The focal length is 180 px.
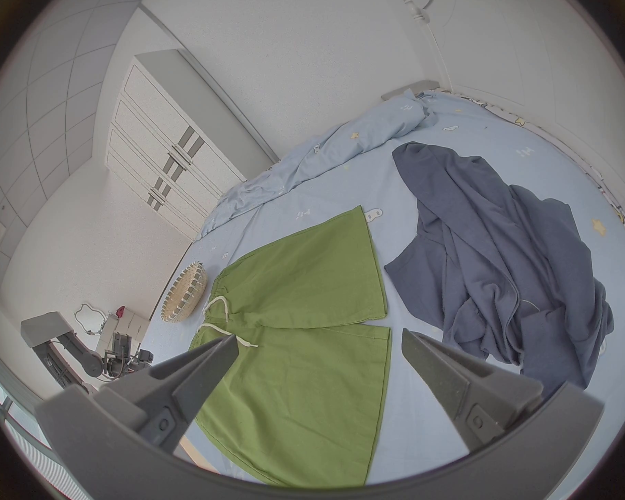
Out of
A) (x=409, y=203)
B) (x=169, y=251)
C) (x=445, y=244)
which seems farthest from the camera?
(x=169, y=251)

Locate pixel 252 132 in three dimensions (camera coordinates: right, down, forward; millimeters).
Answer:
(-589, -1138, 1492)

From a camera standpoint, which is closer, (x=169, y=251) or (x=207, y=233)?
(x=207, y=233)

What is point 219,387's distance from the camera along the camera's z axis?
0.918 feet

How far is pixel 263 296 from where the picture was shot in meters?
0.367

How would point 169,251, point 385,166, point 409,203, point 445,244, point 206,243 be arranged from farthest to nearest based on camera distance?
point 169,251 > point 206,243 > point 385,166 > point 409,203 > point 445,244

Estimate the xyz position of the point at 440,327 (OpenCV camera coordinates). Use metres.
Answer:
(0.152, 0.092, 0.172)

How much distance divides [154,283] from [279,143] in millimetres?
2539

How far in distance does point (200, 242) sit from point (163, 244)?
1576mm

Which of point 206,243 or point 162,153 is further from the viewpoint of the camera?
point 162,153

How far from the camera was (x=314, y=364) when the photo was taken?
0.780 ft

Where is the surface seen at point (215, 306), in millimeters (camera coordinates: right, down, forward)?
(-249, 143, 409)

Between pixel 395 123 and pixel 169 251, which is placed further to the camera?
pixel 169 251

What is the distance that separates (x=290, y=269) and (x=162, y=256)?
8.805ft

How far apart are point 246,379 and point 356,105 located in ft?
5.782

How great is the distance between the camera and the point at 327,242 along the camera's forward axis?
38.8cm

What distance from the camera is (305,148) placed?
0.761 metres

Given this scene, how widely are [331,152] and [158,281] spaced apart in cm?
285.7

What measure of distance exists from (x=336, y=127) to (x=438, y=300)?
0.814m

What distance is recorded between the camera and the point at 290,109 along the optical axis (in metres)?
1.306

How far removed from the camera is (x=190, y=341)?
46.6 centimetres

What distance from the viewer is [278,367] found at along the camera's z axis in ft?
0.866

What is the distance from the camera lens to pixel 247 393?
249mm
